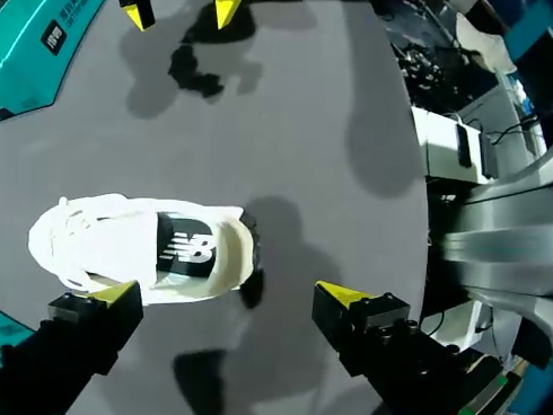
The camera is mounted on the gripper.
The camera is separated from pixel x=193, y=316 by 253mm.
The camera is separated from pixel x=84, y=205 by 193mm.
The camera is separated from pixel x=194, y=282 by 200mm.
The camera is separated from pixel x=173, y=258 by 221mm.
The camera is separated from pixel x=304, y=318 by 273mm.
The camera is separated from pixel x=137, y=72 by 272mm.
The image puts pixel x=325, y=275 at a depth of 283mm.
